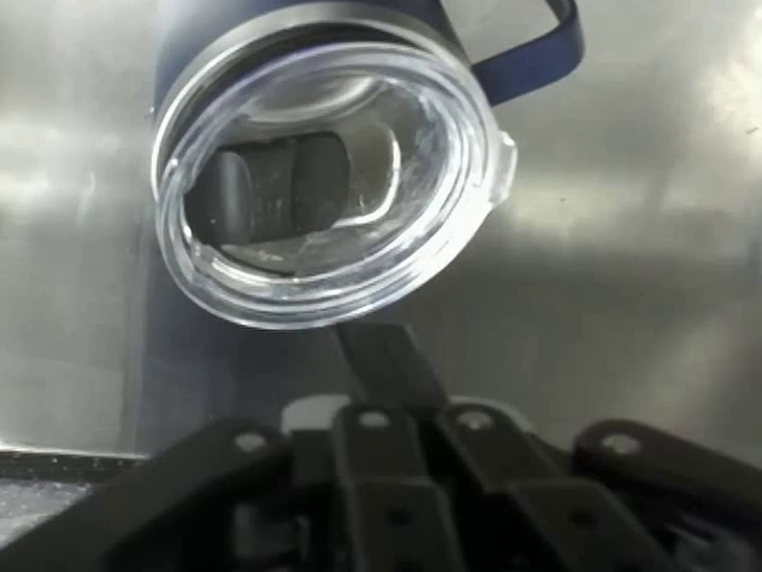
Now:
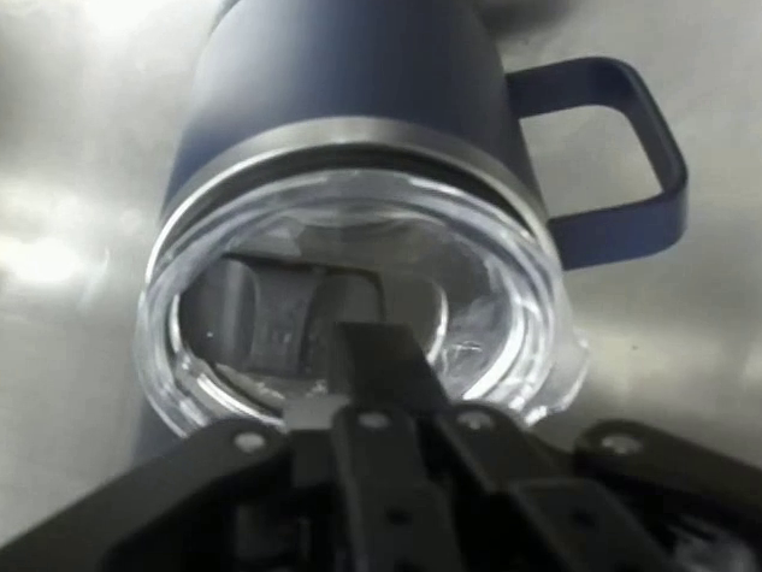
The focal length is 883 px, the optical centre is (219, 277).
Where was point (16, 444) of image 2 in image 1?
[42, 349]
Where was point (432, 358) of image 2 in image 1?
[395, 199]
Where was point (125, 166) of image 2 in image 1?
[99, 96]
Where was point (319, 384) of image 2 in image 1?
[308, 238]
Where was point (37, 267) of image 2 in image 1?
[32, 200]
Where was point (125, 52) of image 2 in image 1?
out of view
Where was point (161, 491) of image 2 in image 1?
on the gripper
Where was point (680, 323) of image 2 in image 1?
[596, 174]
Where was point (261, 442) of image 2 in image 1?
on the gripper
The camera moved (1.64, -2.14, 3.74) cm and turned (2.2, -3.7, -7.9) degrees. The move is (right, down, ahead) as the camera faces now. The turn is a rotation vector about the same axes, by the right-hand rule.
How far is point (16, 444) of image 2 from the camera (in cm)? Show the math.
In image 1: (42, 349)
Lens distortion: small
Without the rotation = (42, 349) rotated by (-2.2, 3.7, 7.9) degrees = (90, 361)
Disparity in y = 361 - 444 = -83 px
Pixels from centre = 361 - 277 = 84 px
Depth = (focal length * move down - pixels from centre * move ahead) / disparity = (883 * (-2.14) - 84 * 3.74) / (-83) = (-1889.62 - 314.16) / (-83) = -2203.78 / (-83) = 26.6 cm
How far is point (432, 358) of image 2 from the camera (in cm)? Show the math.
In image 1: (395, 199)
Lens distortion: small
Without the rotation = (395, 199) rotated by (-2.2, 3.7, 7.9) degrees = (461, 261)
Disparity in y = 261 - 358 = -97 px
Pixels from centre = 261 - 277 = -16 px
Depth = (focal length * move down - pixels from centre * move ahead) / disparity = (883 * (-2.14) - (-16) * 3.74) / (-97) = (-1889.62 - (-59.84)) / (-97) = -1829.78 / (-97) = 18.9 cm
